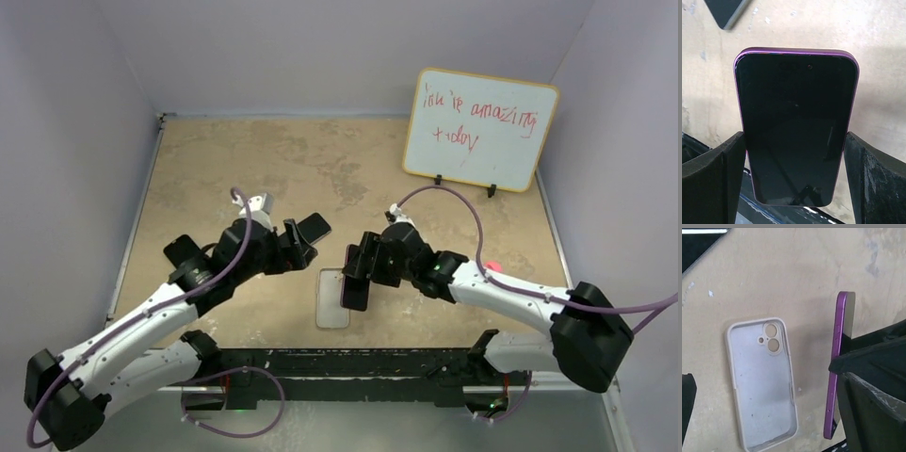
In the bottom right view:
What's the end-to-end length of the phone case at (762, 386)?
155 mm
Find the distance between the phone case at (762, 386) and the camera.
313 mm
